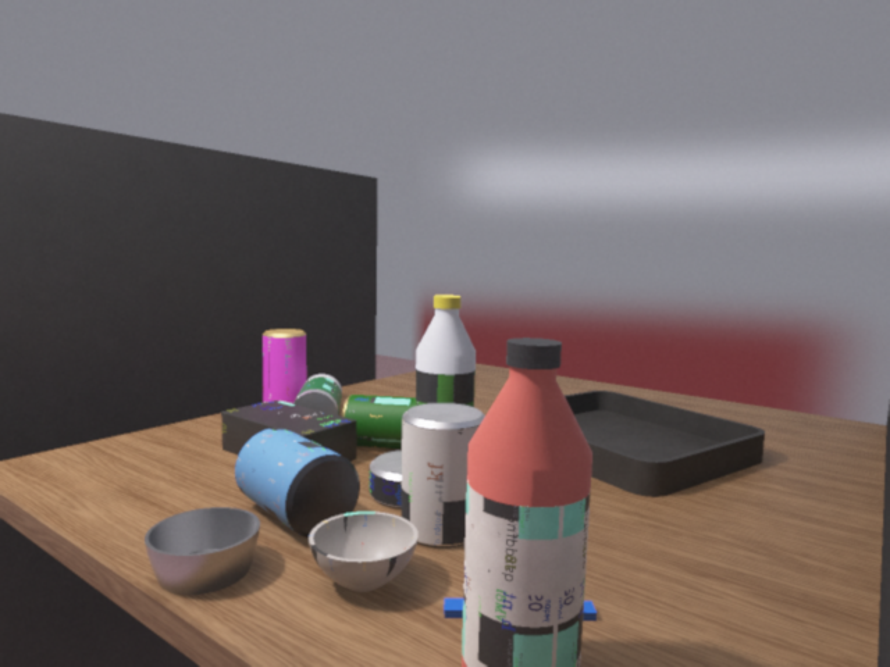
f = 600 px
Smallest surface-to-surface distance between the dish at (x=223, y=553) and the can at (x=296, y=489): 2 cm
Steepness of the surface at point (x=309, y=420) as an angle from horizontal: 0°
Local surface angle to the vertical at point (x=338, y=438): 0°
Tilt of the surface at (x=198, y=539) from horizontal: 74°
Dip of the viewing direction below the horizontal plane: 7°
